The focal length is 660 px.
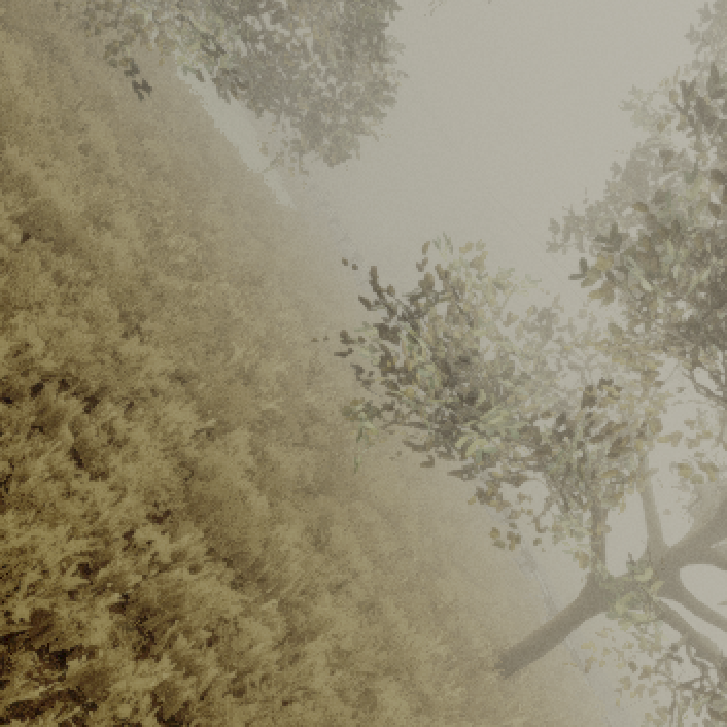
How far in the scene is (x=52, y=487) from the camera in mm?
4326

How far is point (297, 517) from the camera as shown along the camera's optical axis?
275 inches

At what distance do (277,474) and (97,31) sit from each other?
7.72 metres

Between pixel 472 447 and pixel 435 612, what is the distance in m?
3.89

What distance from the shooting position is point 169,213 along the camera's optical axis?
1006 centimetres

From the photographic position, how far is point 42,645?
3.79 metres

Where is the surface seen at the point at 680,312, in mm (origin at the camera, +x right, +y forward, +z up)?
(3099, 6594, 450)

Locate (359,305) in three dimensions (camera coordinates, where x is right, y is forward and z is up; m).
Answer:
(-0.17, 28.27, 2.16)

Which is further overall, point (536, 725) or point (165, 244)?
point (536, 725)

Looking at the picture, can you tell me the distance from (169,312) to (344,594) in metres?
4.28

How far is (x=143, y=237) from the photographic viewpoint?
903cm

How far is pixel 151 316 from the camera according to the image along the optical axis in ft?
27.0

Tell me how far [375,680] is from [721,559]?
20.1 feet

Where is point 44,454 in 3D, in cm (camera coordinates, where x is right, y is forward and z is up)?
(-224, 460, -66)

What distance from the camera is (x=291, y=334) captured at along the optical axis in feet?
42.6

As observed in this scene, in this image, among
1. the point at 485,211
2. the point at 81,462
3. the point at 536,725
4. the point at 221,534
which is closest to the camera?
the point at 81,462

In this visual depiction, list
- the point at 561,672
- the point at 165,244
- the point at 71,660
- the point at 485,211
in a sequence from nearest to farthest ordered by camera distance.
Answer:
the point at 71,660 → the point at 165,244 → the point at 561,672 → the point at 485,211

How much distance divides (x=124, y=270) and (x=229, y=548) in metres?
3.17

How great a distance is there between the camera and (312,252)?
80.5ft

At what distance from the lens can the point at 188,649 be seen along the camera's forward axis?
4783mm

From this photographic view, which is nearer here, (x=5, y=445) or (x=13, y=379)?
(x=5, y=445)

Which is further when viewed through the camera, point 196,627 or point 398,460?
point 398,460
